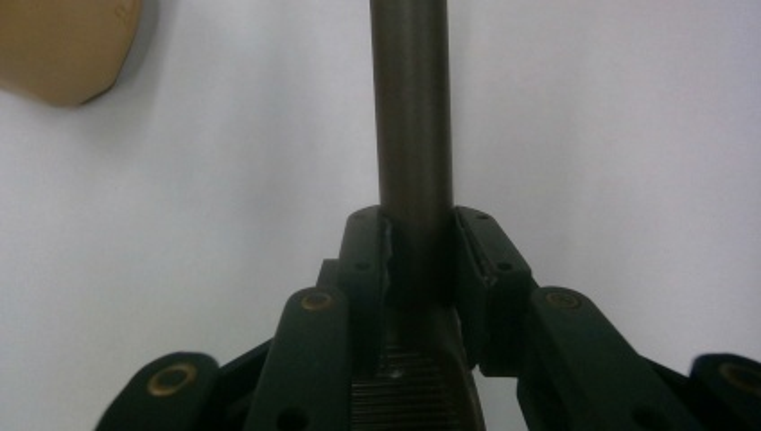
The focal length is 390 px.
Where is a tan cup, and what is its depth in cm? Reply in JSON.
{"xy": [67, 38], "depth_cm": 14.3}
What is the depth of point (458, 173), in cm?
17.6
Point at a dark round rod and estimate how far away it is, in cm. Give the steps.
Location: (410, 38)
Edges: (379, 153), (449, 151)
Size in pixels = √((449 − 379)² + (153 − 151)²) = 70 px
Real size ≈ 1.5 cm
Distance from the camera = focal length × real size ÷ size in pixels = 390 × 1.5 ÷ 70 = 8.4 cm
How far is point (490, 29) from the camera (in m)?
0.183
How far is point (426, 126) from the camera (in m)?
0.079
